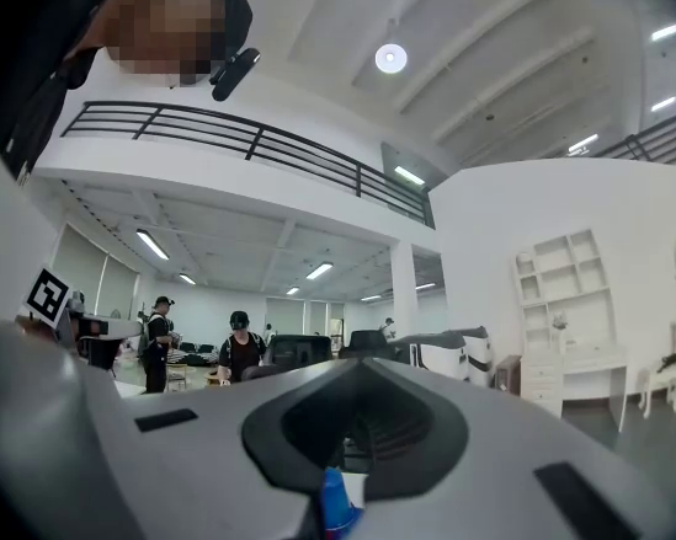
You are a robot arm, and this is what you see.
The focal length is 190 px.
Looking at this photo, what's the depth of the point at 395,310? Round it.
Approximately 90 in.
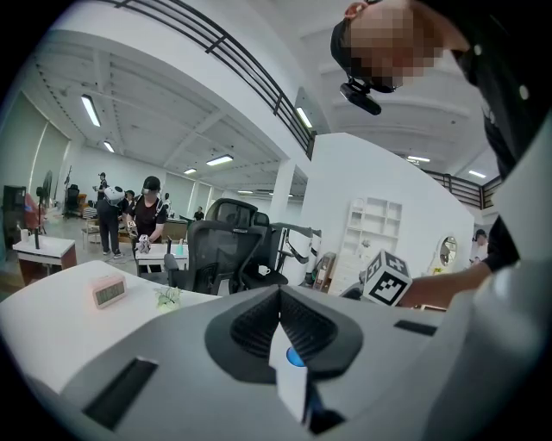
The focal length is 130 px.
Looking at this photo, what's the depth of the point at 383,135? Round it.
Approximately 158 in.
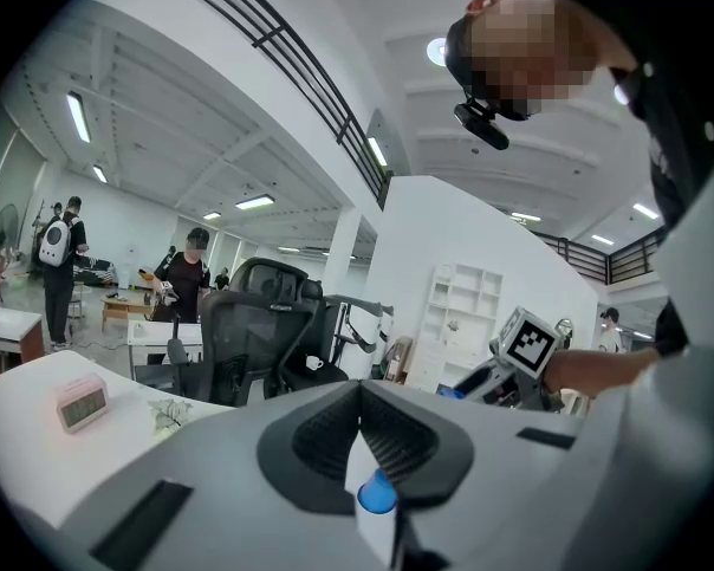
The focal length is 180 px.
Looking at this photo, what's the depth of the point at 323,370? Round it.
Approximately 53 in.
